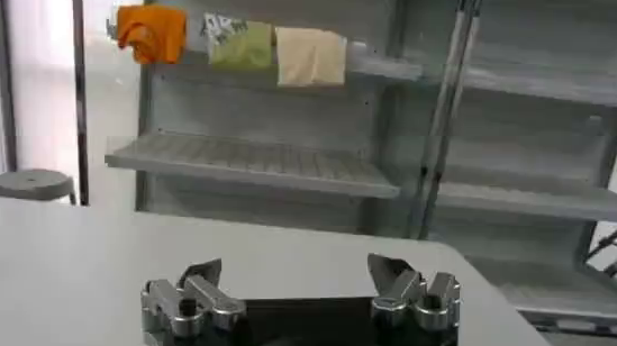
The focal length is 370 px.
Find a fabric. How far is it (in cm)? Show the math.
Position in the image: (151, 25)
Endpoints: (117, 34), (184, 34)
Size in the image = 184 - 117 = 67 px
Physical size ≈ 18.4 cm
Depth = focal length * physical size / size in the image = 370 * 18.4 / 67 = 101.6 cm
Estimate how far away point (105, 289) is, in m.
0.397
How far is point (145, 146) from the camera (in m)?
1.236
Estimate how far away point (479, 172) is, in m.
1.481
